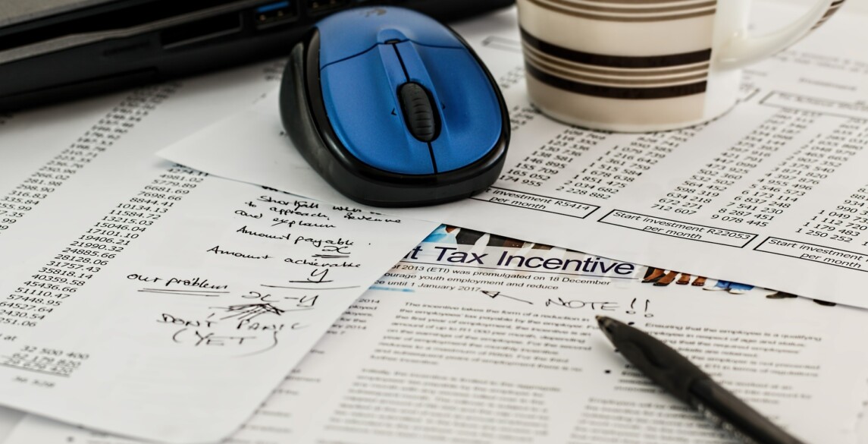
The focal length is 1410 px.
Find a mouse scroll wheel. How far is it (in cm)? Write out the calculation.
Pixel: (418, 111)
Endpoints: (407, 83), (430, 141)
Size in pixels = sqrt((430 - 407)^2 + (141 - 83)^2) = 62 px
Physical size ≈ 1.8 cm
Distance = focal length * physical size / size in pixels = 1410 * 1.8 / 62 = 40.9 cm
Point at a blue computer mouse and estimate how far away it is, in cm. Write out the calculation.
Pixel: (394, 108)
Endpoints: (290, 55), (502, 163)
Size in pixels = sqrt((502 - 290)^2 + (163 - 55)^2) = 238 px
Physical size ≈ 6.8 cm
Distance = focal length * physical size / size in pixels = 1410 * 6.8 / 238 = 40.3 cm
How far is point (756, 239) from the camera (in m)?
0.382
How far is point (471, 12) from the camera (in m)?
0.521
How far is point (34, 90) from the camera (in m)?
0.454
